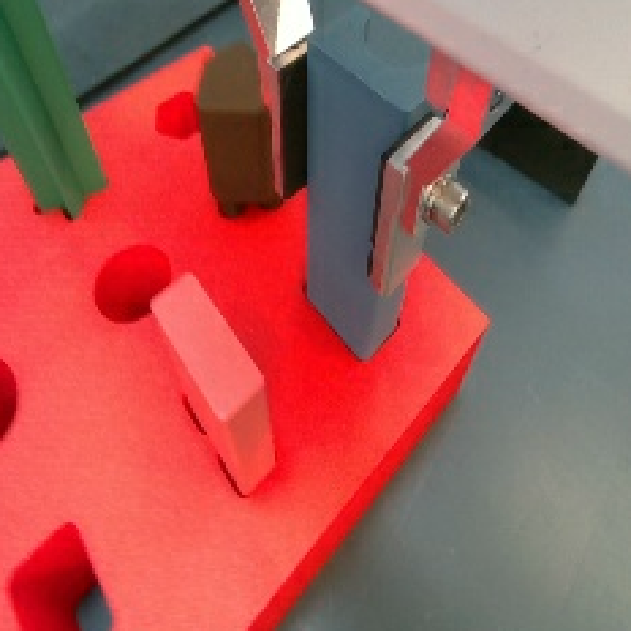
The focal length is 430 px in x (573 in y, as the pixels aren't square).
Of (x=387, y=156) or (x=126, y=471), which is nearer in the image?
(x=387, y=156)

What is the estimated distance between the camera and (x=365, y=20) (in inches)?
5.13

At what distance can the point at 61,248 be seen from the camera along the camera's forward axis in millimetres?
209

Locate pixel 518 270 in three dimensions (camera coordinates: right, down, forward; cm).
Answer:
(12.8, -2.1, 26.7)

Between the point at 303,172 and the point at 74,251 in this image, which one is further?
the point at 74,251

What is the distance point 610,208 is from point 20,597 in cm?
36.3

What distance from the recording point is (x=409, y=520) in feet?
0.665

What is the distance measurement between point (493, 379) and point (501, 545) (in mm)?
66

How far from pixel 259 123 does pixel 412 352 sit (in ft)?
0.323

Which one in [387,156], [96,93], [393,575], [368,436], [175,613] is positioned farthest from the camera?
[96,93]

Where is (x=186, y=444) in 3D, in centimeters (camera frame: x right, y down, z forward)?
(-5.0, 3.8, 16.6)

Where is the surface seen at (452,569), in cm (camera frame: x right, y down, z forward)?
(6.2, 8.7, 19.4)

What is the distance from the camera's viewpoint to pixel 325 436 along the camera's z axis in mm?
168

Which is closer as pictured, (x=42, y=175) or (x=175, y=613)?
(x=175, y=613)

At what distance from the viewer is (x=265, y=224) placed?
0.216 meters

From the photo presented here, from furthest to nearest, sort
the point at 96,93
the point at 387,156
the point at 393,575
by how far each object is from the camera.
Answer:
the point at 96,93 > the point at 393,575 > the point at 387,156

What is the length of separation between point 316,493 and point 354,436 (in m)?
0.022

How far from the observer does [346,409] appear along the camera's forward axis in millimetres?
173

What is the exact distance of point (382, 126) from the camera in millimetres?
117

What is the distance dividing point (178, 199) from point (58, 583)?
0.140m

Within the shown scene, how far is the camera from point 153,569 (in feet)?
0.484

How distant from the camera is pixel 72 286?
199 mm

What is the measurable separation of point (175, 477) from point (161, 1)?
1.083 ft
